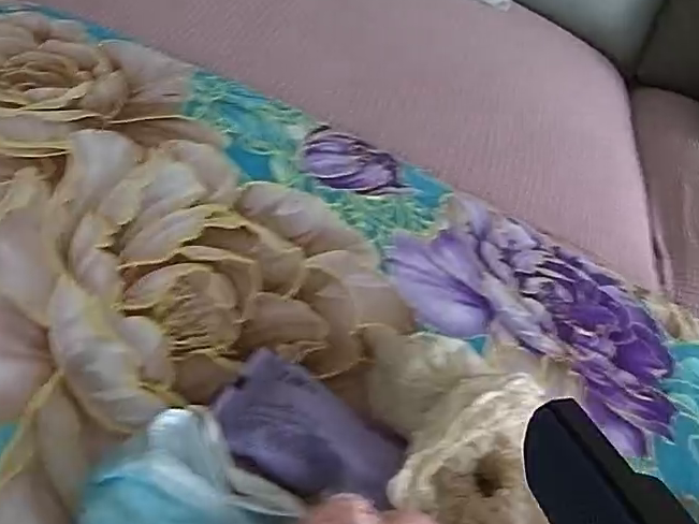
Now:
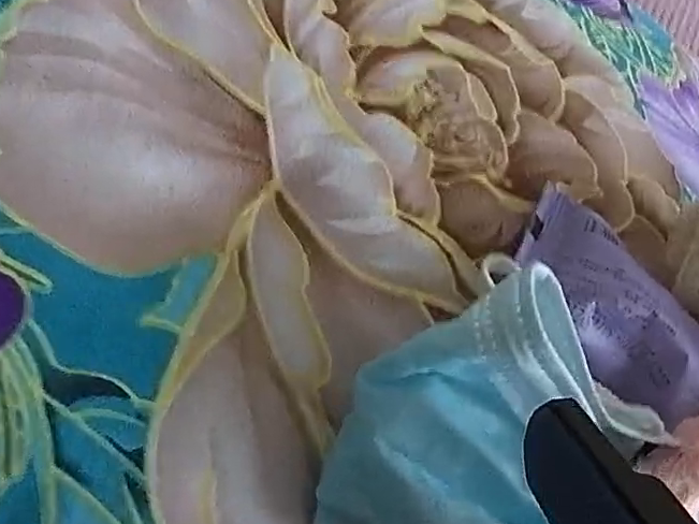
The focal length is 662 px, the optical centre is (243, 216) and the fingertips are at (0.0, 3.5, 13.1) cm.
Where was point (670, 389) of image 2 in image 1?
[339, 482]
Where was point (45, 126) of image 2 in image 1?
out of view
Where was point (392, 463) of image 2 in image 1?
out of view
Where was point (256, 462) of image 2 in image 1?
out of view
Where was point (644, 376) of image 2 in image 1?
[320, 475]
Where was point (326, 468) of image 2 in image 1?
out of view
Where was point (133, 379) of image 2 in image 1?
out of view
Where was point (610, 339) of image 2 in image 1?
[283, 452]
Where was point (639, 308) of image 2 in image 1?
[297, 429]
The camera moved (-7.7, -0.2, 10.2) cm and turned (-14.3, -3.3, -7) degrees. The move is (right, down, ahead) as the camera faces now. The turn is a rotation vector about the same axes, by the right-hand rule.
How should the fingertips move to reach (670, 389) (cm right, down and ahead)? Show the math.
Same point in image 1: (339, 482)
Lens distortion: too large to triangulate
Depth by eye ≈ 15.2 cm
Right of the camera ≈ 11.9 cm
Down from the camera ≈ 4.8 cm
Offset = (right, down, depth) − fingertips = (11.9, 4.8, 15.2) − (0.0, 3.5, 13.1) = (11.9, 1.3, 2.1) cm
Between the fingers? no
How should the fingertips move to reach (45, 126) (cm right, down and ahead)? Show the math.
Same point in image 1: out of view, so can't triangulate
Depth by eye ≈ 17.2 cm
Right of the camera ≈ -5.3 cm
Down from the camera ≈ -2.4 cm
Offset = (right, down, depth) − fingertips = (-5.3, -2.4, 17.2) − (0.0, 3.5, 13.1) = (-5.3, -5.9, 4.1) cm
Between the fingers? no
